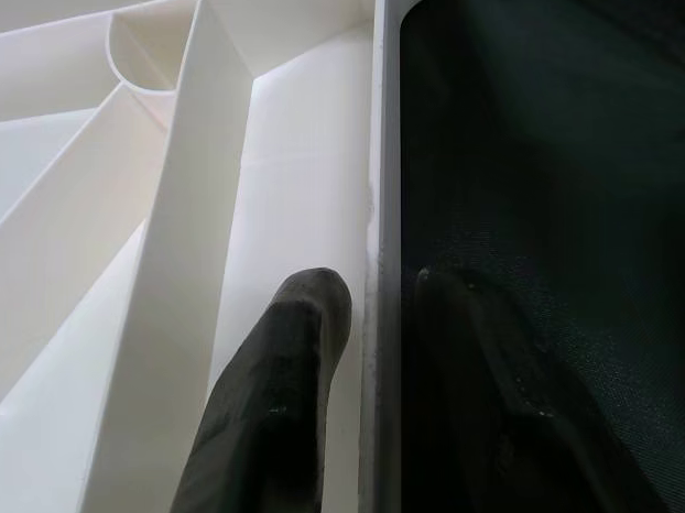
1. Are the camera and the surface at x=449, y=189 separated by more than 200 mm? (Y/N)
N.
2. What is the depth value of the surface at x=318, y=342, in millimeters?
I'd say 69 mm.
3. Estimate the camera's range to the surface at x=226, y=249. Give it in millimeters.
The surface at x=226, y=249 sits about 156 mm away.
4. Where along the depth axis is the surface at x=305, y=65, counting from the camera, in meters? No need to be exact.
0.19 m from the camera.
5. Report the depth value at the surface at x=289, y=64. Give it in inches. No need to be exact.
I'd estimate 8 in.
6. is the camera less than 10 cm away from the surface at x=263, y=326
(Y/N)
Y.
